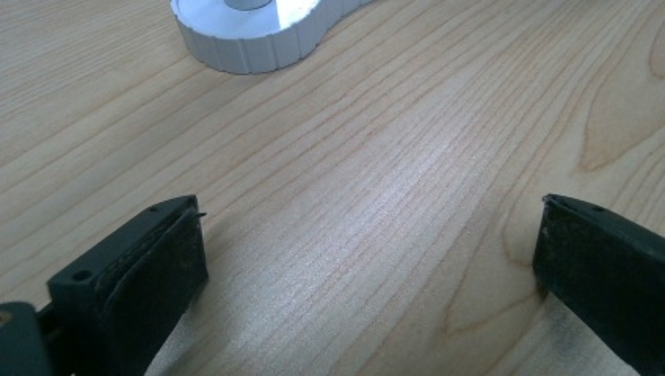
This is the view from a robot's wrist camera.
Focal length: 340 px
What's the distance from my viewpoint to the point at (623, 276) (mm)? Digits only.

63

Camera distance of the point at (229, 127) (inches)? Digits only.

4.6

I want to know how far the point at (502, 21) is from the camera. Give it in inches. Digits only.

5.5

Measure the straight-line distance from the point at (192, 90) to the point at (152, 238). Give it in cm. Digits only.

7.6

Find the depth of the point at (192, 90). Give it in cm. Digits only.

12.5

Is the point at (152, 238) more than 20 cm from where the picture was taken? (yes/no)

No

